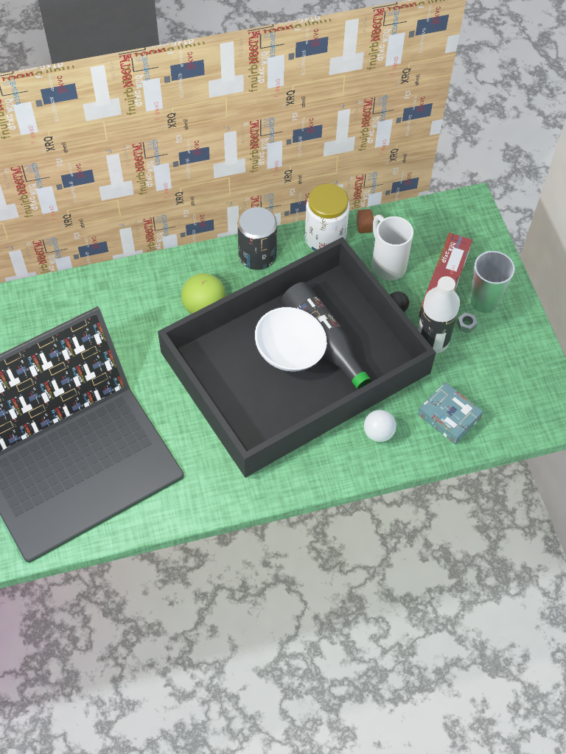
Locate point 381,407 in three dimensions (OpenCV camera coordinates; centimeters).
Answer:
(17.8, 5.5, 205.9)

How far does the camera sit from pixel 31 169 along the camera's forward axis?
7.610 ft

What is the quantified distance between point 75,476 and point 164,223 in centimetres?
81.2

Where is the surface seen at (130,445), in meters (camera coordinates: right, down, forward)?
(-0.269, 0.121, 1.999)

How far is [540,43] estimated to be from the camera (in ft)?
11.91

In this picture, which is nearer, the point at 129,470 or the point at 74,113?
the point at 129,470

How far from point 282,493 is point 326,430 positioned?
0.14 meters

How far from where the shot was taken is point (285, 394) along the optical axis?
2.07 metres

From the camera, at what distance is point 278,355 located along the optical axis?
205.2 centimetres

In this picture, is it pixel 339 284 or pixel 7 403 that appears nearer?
pixel 7 403

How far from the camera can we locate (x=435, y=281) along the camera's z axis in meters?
2.15

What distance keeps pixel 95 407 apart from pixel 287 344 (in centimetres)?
36.4

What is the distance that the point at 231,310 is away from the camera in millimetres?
2112

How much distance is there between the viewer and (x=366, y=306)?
7.095 ft

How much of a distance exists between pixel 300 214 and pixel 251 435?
2.735 ft

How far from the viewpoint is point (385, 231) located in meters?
2.16
